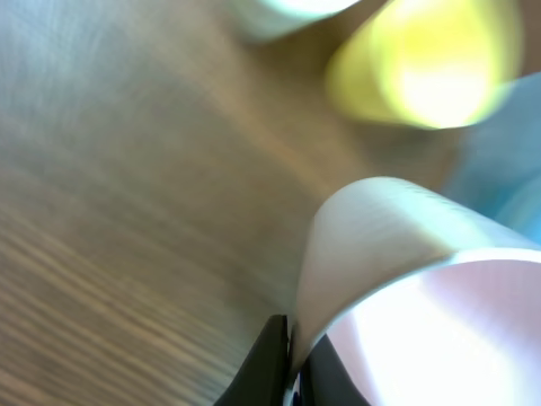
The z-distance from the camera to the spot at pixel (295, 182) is 26.2 centimeters.
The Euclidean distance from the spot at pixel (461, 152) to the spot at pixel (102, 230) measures 28.0 centimeters.
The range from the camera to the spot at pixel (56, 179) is 22.2 centimeters.
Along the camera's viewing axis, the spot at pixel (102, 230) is 23.2 centimeters out.
